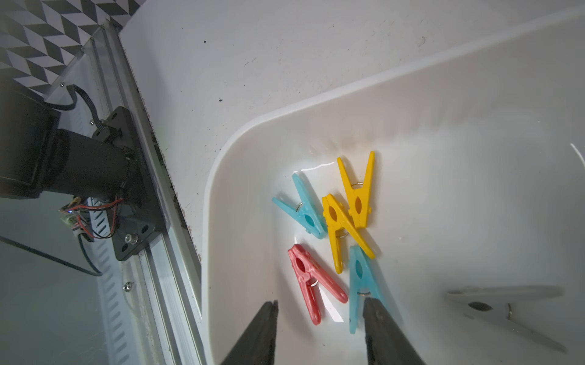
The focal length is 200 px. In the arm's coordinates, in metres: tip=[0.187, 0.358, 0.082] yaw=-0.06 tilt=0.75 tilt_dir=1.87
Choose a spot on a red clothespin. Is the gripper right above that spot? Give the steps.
Red clothespin: pixel (304, 275)
Where the gripper would land: (335, 280)
Gap right in the picture ≈ -0.023 m
Gap up in the picture ≈ 0.004 m
Picture right, in the arm's axes = (cos(yaw), sin(yaw)) = (cos(-0.06), sin(-0.06)) = (0.998, -0.060)
Picture up, in the arm's axes = (-sin(yaw), cos(yaw)) = (0.060, 0.998)
Move = gap right * picture right + gap up * picture up = -0.023 * (0.998, -0.060) + 0.004 * (0.060, 0.998) = (-0.023, 0.005) m
Goal = tip + move = (0.187, 0.358) + (-0.023, 0.005) = (0.164, 0.363) m
Distance to move = sqrt((-0.023)^2 + 0.005^2) = 0.024 m
Lined up (within 0.02 m)? 0.024 >= 0.02, so no
